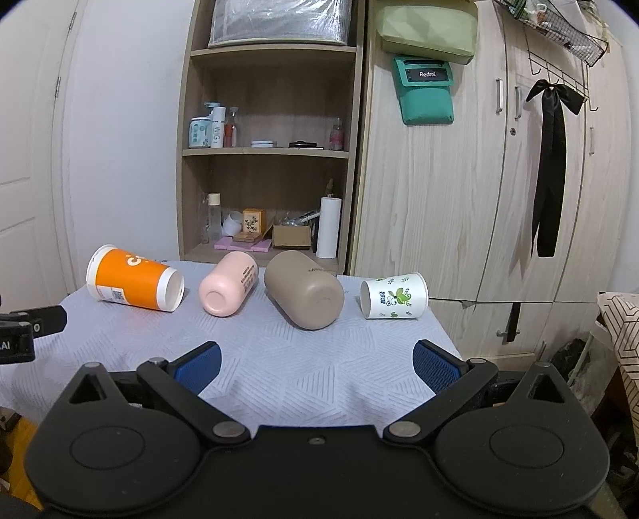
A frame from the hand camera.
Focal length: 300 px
Going to the pink tumbler located at (223, 290) after the orange paper cup located at (120, 276), would the gripper head right or left?
right
If the pink tumbler located at (223, 290) and the orange paper cup located at (120, 276) traded places in a tray, with the pink tumbler located at (223, 290) moving to where the orange paper cup located at (120, 276) is, which way in the image would the pink tumbler located at (223, 290) move, right or left?
left
